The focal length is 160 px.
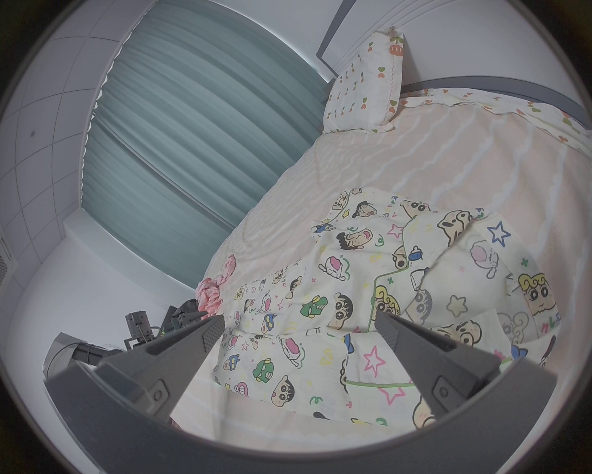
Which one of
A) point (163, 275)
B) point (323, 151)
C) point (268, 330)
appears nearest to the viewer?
point (268, 330)

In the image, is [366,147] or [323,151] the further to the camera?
[323,151]

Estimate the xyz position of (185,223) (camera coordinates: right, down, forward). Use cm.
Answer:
(-132.3, -16.4, 168.2)

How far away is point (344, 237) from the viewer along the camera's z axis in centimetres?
26.9

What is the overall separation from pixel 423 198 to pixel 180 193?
1.954 metres

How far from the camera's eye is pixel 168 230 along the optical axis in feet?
5.629

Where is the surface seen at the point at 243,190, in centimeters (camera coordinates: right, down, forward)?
(-52.5, -46.3, 152.1)

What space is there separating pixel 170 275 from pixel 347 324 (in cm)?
301.2

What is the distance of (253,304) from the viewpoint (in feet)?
1.275

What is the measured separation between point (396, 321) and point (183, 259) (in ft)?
8.497

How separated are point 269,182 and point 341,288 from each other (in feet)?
4.767

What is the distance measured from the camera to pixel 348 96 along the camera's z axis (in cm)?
54.3

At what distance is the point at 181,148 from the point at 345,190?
1.650 m

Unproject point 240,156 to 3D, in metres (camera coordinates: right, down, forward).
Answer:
(-0.513, -0.736, 1.328)

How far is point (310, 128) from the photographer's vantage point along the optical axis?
4.207 ft

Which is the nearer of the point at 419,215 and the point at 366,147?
the point at 419,215

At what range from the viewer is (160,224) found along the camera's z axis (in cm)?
165.3

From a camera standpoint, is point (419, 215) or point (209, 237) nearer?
point (419, 215)

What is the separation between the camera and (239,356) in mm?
299

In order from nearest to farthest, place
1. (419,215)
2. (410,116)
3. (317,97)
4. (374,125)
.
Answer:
(419,215) → (410,116) → (374,125) → (317,97)

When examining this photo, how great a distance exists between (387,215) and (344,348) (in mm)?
200

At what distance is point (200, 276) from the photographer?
2243 mm

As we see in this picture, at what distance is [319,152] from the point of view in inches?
30.38
